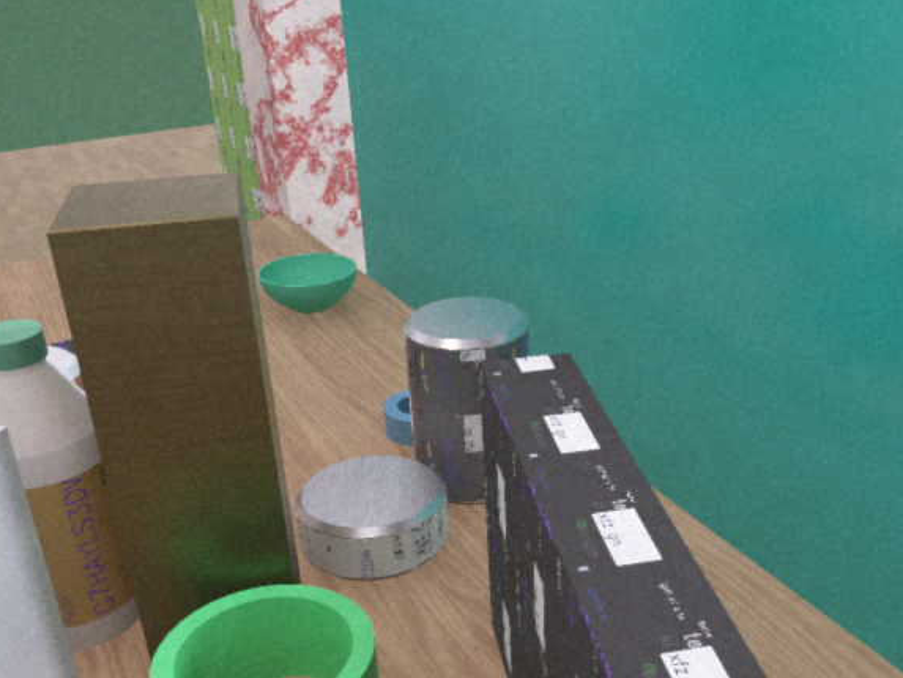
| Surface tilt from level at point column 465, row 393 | 90° |
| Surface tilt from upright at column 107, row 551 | 0° |
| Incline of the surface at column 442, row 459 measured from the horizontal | 90° |
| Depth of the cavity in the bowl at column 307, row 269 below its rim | 1 inch |
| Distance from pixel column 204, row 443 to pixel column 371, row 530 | 5 inches |
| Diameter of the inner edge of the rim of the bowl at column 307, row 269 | 3 inches |
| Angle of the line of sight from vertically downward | 66° |
